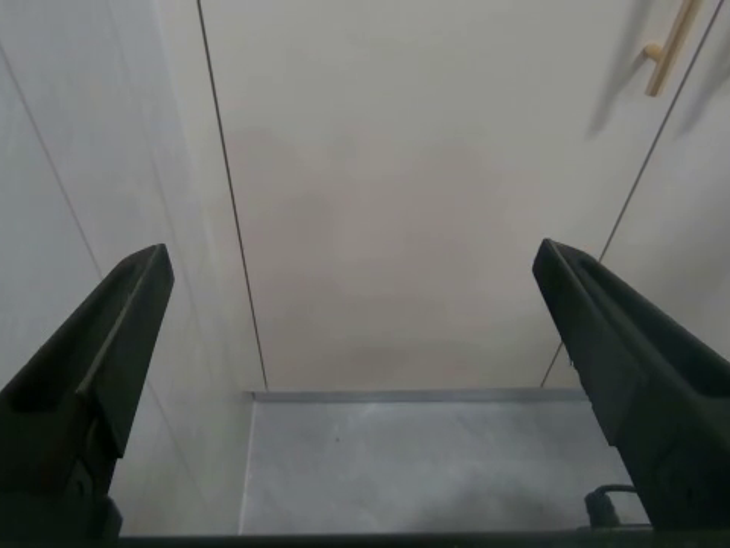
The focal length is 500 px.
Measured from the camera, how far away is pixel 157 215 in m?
0.353

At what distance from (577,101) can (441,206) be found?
14.7 cm

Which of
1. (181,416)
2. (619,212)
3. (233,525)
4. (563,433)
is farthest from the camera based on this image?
(563,433)

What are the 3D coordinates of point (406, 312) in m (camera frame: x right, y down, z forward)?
(0.050, 0.048, 0.626)

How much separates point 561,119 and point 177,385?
0.406 meters

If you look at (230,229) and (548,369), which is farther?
(548,369)

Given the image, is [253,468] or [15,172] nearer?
[15,172]

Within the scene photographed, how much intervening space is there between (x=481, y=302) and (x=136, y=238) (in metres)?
0.431

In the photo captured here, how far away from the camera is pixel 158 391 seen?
1.196 ft

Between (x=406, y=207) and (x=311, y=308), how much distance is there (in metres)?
0.186

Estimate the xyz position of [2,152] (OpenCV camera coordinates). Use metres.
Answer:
(-0.141, -0.047, 0.178)

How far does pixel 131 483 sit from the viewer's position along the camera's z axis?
316 millimetres

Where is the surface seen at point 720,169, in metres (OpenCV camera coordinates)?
(0.336, -0.099, 0.498)

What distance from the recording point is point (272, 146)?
43.6 centimetres

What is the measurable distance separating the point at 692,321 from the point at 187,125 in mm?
650

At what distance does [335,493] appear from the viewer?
2.402 ft

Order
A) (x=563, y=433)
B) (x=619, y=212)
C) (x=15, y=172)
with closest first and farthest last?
(x=15, y=172)
(x=619, y=212)
(x=563, y=433)

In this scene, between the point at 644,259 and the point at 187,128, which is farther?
the point at 644,259

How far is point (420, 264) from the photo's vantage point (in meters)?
0.564

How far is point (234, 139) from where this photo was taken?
1.403ft

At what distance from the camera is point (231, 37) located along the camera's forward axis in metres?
0.368

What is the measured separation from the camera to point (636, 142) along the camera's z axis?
0.468 m

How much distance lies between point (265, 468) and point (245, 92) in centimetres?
57.4
